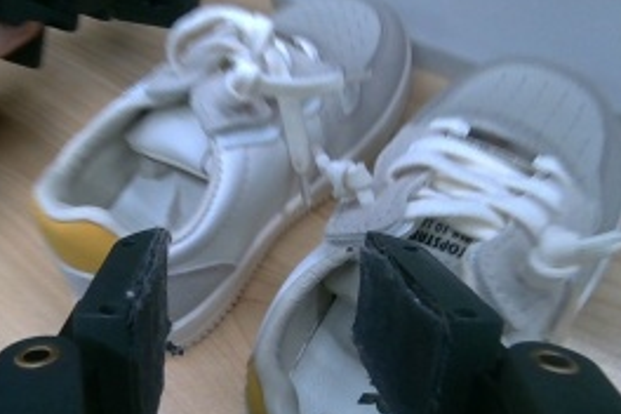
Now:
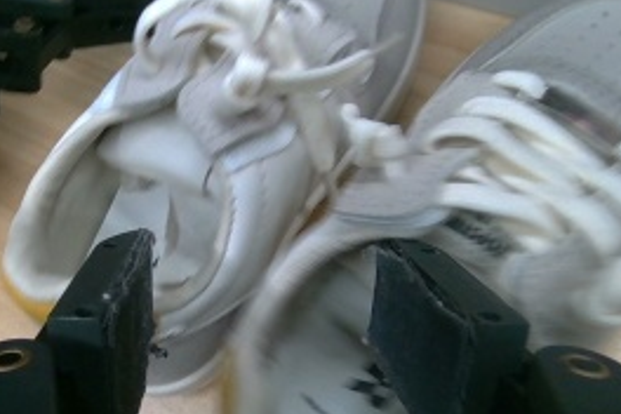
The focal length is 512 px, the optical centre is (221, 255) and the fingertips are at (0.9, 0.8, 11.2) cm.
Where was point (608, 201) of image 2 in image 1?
[534, 199]
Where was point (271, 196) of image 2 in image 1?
[253, 177]
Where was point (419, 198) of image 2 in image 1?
[389, 215]
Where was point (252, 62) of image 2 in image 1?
[249, 65]
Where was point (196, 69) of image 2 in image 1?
[210, 74]
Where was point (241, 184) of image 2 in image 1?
[228, 160]
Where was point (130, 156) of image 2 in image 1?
[151, 141]
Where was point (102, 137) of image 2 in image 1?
[131, 124]
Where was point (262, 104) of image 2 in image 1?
[253, 102]
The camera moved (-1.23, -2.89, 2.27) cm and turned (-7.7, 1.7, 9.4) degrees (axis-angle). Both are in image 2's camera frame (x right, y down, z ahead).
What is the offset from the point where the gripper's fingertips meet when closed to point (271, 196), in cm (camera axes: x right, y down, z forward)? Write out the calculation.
Match in image 1: (253, 177)
Lens distortion: small
With the camera's turn undone = (253, 177) rotated by (7.7, -1.7, -9.4) degrees = (219, 102)
Parallax in y = 102 − 196 = -94 px
Pixels from centre = 102 − 255 = -153 px
Depth = (focal length × move down − pixels from centre × move ahead) ÷ parallax = (512 × (-2.89) − (-153) × 2.27) ÷ (-94) = (-1479.68 − (-347.31)) ÷ (-94) = -1132.37 ÷ (-94) = 12.0 cm
Right of the camera = (x − centre x) × depth ÷ focal length = (271 − 221) × 12.0 ÷ 512 = 1.2 cm
Down from the camera = (y − centre y) × depth ÷ focal length = (196 − 255) × 12.0 ÷ 512 = -1.4 cm
From the fingertips = (right, down, depth) − fingertips = (1.2, -1.4, 12.0) − (0.9, 0.8, 11.2) = (0.3, -2.2, 0.8) cm
Between the fingers? no
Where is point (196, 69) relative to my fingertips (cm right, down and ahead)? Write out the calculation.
Match in image 1: (210, 74)
Lens distortion: small
With the camera's turn undone = (210, 74) rotated by (7.7, -1.7, -9.4) degrees = (157, -2)
Parallax in y = -2 − 69 = -71 px
Pixels from centre = -2 − 255 = -257 px
Depth = (focal length × move down − pixels from centre × move ahead) ÷ parallax = (512 × (-2.89) − (-257) × 2.27) ÷ (-71) = (-1479.68 − (-583.39)) ÷ (-71) = -896.29 ÷ (-71) = 12.6 cm
Right of the camera = (x − centre x) × depth ÷ focal length = (196 − 221) × 12.6 ÷ 512 = -0.6 cm
Down from the camera = (y − centre y) × depth ÷ focal length = (69 − 255) × 12.6 ÷ 512 = -4.6 cm
From the fingertips = (right, down, depth) − fingertips = (-0.6, -4.6, 12.6) − (0.9, 0.8, 11.2) = (-1.5, -5.4, 1.4) cm
Between the fingers? no
